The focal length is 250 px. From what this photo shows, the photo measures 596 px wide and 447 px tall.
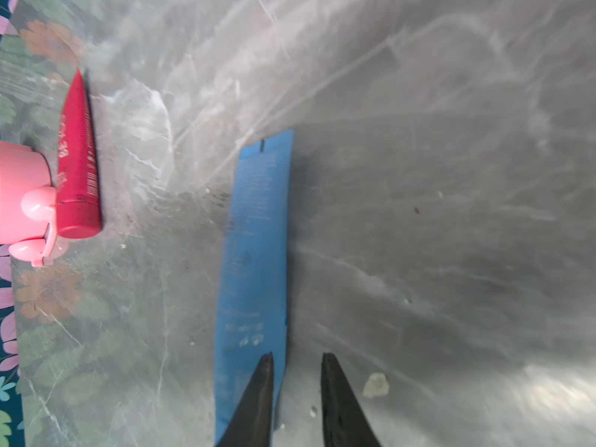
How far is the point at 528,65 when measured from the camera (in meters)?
0.09

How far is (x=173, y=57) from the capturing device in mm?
183

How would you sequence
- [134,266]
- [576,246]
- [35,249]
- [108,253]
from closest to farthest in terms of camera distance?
[576,246] → [134,266] → [108,253] → [35,249]

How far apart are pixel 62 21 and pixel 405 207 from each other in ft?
1.36

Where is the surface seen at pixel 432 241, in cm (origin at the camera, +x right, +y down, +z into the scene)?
(5.4, 0.7, 9.9)

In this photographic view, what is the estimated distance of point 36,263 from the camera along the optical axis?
11.81 inches

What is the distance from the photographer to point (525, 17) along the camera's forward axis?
0.09 m

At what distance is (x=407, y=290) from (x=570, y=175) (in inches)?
2.52

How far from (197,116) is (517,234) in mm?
181

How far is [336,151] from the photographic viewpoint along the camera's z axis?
119 millimetres

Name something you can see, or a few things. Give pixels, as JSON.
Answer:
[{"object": "blue toothpaste tube", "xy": [255, 248]}]

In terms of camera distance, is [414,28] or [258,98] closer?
[414,28]

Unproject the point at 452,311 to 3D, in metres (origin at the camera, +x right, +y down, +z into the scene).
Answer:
(0.060, 0.032, 0.095)

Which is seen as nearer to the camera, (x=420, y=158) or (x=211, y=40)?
(x=420, y=158)

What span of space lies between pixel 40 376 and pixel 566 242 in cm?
48.9

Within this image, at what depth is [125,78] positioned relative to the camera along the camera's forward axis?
0.21 meters

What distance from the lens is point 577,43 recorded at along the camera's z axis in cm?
7.9

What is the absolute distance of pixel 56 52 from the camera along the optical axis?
0.29 meters
